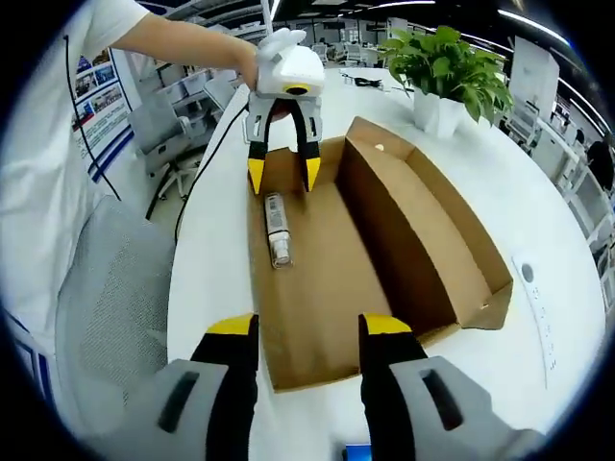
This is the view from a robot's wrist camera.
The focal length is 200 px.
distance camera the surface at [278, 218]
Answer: 27.8cm
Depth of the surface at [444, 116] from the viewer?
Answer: 38.5cm
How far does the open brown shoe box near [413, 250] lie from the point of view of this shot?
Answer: 18.0cm
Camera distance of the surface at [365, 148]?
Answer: 28.9cm
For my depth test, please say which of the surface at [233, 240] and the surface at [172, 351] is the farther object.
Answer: The surface at [233, 240]
